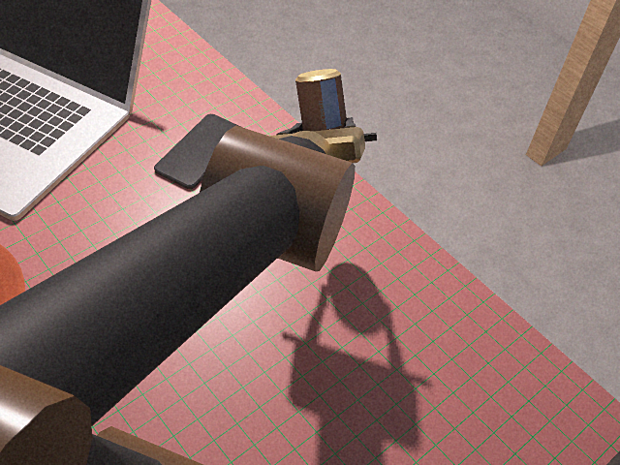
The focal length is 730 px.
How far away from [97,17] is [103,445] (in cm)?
74.9

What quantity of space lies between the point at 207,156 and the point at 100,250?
61.6cm

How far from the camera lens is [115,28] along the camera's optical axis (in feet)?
3.383

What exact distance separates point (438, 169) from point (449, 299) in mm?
1468

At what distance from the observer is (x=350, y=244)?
3.139 ft

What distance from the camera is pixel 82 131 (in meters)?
1.038

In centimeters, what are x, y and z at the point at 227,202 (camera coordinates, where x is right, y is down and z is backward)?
(-5.8, -2.1, -51.2)

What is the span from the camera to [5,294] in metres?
0.858

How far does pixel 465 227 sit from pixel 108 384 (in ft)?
6.284

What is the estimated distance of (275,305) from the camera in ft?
2.917

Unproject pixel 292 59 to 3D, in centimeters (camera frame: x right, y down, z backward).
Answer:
(-6.5, -62.7, -263.2)

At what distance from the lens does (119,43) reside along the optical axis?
103.6 cm

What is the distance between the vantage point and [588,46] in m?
2.016

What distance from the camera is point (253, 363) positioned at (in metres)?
0.837

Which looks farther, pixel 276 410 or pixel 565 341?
pixel 565 341

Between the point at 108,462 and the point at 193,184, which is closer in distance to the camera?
the point at 108,462

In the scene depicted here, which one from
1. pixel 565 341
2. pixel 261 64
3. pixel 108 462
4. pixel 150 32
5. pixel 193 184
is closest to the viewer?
pixel 108 462

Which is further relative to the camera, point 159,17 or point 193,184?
point 159,17

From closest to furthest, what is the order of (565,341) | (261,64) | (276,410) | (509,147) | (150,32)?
(276,410) → (150,32) → (565,341) → (509,147) → (261,64)

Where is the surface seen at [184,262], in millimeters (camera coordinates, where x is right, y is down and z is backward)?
(-75, 18, -435)

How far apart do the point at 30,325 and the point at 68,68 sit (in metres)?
0.837

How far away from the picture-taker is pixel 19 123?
1038 mm

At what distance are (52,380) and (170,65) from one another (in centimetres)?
90.7
